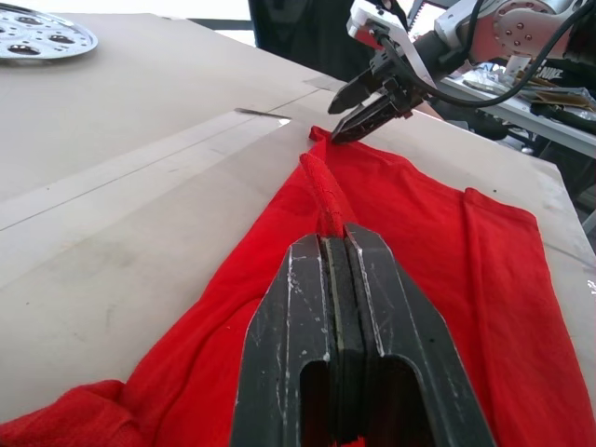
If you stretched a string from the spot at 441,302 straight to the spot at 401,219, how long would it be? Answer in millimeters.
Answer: 87 mm
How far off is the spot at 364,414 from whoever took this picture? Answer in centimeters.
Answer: 6.2 cm
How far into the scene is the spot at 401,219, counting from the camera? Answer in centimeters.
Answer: 30.6 cm
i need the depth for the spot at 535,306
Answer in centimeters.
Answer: 25.5 cm
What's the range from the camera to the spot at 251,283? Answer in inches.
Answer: 8.0 in
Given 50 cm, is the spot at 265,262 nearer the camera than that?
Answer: Yes
